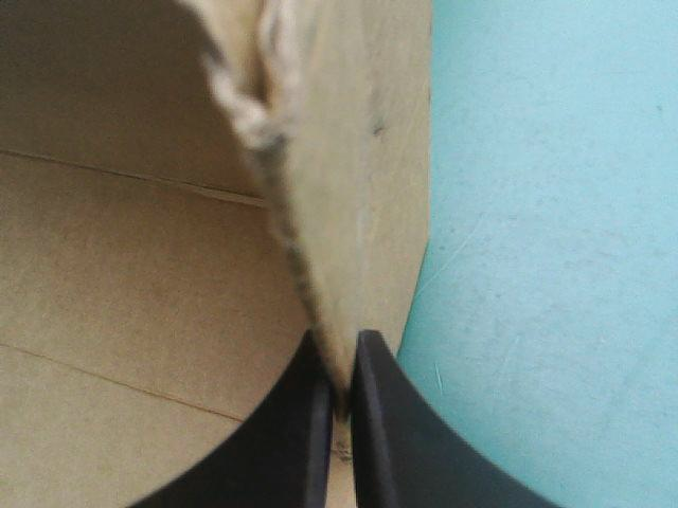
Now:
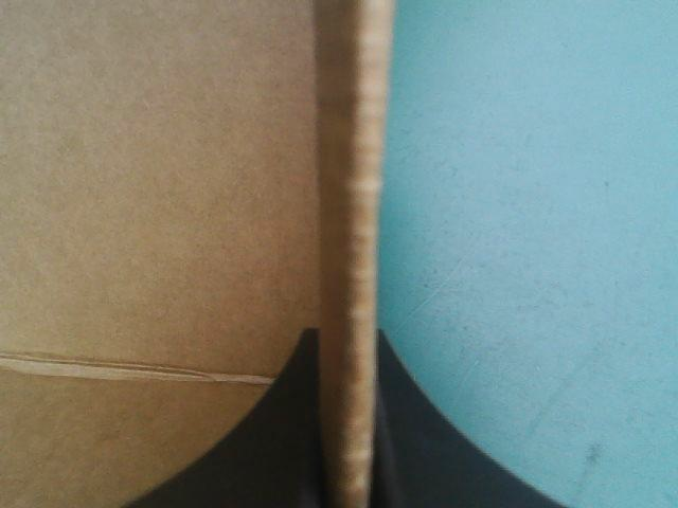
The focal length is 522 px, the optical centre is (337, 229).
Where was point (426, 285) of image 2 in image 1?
[442, 247]
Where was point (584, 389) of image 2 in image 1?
[671, 365]
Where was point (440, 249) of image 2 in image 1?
[456, 202]
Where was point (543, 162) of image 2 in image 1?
[576, 92]
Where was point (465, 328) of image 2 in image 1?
[498, 296]
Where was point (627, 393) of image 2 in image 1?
out of view
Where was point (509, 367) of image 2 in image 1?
[562, 343]
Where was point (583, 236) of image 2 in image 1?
[638, 171]
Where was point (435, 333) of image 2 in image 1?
[460, 306]
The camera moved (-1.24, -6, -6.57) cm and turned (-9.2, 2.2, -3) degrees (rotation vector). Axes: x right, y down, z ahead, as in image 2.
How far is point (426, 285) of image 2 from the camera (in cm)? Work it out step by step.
In image 1: (442, 247)
Lens distortion: small
Without the rotation = (442, 247) rotated by (9.2, -2.2, 3) degrees = (423, 168)
Parallax in y = 168 - 285 = -117 px
Pixels from centre = 168 - 229 = -61 px
Depth = (focal length * move down - pixels from centre * move ahead) / parallax = (522 * (-6) - (-61) * (-6.57)) / (-117) = (-3132 - 400.77) / (-117) = -3532.77 / (-117) = 30.2 cm
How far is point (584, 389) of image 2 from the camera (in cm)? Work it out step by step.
In image 1: (671, 365)
Lens distortion: small
Without the rotation = (671, 365) rotated by (9.2, -2.2, 3) degrees = (629, 292)
Parallax in y = 292 - 389 = -97 px
Pixels from centre = 292 - 229 = 63 px
Depth = (focal length * move down - pixels from centre * move ahead) / parallax = (522 * (-6) - 63 * (-6.57)) / (-97) = (-3132 - (-413.91)) / (-97) = -2718.09 / (-97) = 28.0 cm
